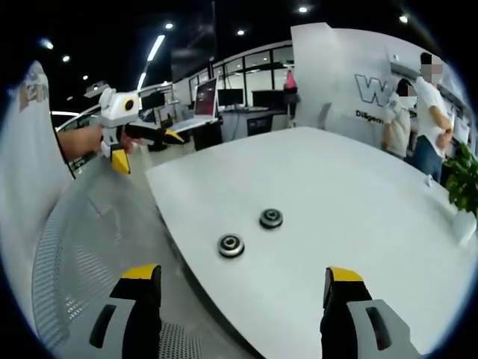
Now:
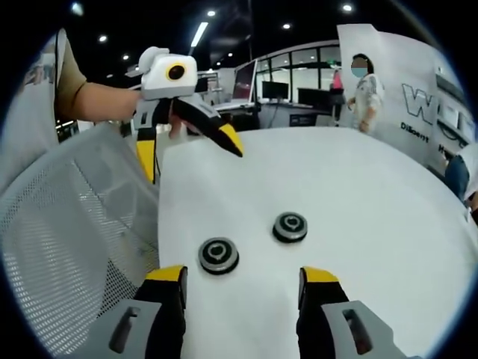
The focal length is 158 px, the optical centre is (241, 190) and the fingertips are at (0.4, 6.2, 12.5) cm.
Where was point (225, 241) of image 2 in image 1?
[234, 236]
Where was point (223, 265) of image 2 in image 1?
[236, 250]
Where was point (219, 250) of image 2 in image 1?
[231, 241]
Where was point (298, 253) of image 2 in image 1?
[279, 235]
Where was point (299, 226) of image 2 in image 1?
[277, 216]
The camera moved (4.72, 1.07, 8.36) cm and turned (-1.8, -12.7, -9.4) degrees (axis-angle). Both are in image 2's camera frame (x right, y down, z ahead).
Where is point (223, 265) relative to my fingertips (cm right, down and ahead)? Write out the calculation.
Same point in image 1: (236, 250)
Lens distortion: small
Without the rotation = (236, 250) rotated by (1.8, 12.7, 9.4) degrees = (262, 246)
Disparity in x = 262 - 223 = 39 px
Pixels from centre = 262 - 241 = 21 px
Depth = (focal length * move right - pixels from centre * move ahead) / disparity = (158 * 4.72 - 21 * 8.36) / 39 = (745.76 - 175.56) / 39 = 570.2 / 39 = 14.6 cm
Right of the camera: about -1.8 cm
Down from the camera: about 7.6 cm
From the fingertips = (right, down, depth) - fingertips = (-1.8, 7.6, 14.6) - (0.4, 6.2, 12.5) = (-2.2, 1.4, 2.1) cm
Between the fingers? no
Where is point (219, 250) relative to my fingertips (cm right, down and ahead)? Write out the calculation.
Same point in image 1: (231, 241)
Lens distortion: small
Without the rotation = (231, 241) rotated by (1.8, 12.7, 9.4) degrees = (258, 236)
Disparity in x = 258 - 219 = 39 px
Pixels from centre = 258 - 241 = 17 px
Depth = (focal length * move right - pixels from centre * move ahead) / disparity = (158 * 4.72 - 17 * 8.36) / 39 = (745.76 - 142.12) / 39 = 603.64 / 39 = 15.5 cm
Right of the camera: about -2.3 cm
Down from the camera: about 6.3 cm
From the fingertips = (right, down, depth) - fingertips = (-2.3, 6.3, 15.5) - (0.4, 6.2, 12.5) = (-2.7, 0.1, 3.0) cm
Between the fingers? no
